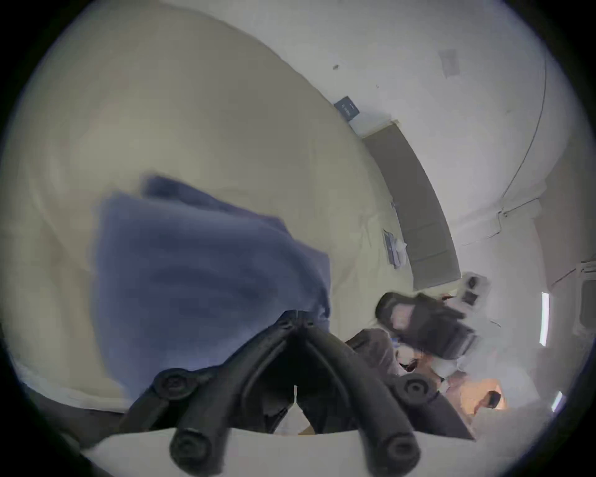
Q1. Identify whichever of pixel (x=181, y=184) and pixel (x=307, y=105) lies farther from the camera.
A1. pixel (x=307, y=105)

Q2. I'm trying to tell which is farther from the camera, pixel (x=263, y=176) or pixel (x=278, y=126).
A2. pixel (x=278, y=126)

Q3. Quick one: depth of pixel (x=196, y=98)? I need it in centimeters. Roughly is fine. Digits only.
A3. 16

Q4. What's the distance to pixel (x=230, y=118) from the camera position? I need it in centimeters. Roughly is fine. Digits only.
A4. 21

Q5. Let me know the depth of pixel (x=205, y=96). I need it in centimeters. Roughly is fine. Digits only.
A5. 18

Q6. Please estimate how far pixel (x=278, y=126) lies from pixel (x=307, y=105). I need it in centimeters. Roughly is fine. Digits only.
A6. 32

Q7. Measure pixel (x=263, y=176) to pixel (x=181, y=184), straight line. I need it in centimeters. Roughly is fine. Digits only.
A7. 12

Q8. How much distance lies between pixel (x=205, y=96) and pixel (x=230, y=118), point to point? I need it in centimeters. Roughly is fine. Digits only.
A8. 6

